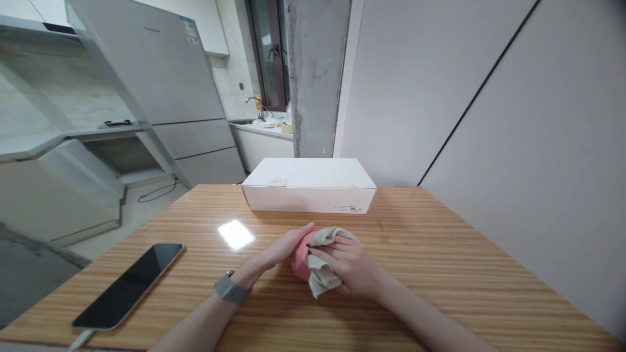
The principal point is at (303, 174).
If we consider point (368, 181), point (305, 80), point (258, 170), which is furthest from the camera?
point (305, 80)

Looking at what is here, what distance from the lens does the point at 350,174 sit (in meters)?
0.442

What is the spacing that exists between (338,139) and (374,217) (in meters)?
0.482

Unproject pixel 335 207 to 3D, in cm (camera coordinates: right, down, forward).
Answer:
(9.0, 12.4, 42.9)

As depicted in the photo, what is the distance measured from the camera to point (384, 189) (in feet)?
1.817

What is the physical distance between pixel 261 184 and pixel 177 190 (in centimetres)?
200.6

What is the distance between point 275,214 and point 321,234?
0.231 meters

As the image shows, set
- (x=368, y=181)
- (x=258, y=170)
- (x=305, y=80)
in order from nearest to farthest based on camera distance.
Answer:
(x=368, y=181), (x=258, y=170), (x=305, y=80)

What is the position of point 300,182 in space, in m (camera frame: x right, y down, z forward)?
(-0.007, 0.031, 0.407)

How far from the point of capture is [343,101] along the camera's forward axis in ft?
2.025

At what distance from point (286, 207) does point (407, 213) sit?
35.3 centimetres

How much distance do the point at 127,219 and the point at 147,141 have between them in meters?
1.036

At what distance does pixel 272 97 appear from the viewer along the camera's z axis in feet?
6.187

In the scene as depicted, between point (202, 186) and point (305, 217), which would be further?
point (202, 186)

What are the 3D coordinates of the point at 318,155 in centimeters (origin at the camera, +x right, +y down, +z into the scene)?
(8.2, -12.4, 78.2)

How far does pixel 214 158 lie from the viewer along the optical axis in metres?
1.464

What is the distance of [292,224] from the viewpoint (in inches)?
16.66

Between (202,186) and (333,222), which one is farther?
(202,186)

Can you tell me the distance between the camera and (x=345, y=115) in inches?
25.07

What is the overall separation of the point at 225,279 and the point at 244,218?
22.7 centimetres

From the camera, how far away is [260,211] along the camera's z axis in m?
0.467

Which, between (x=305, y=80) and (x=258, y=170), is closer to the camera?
(x=258, y=170)

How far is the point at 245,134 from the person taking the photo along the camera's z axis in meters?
1.485
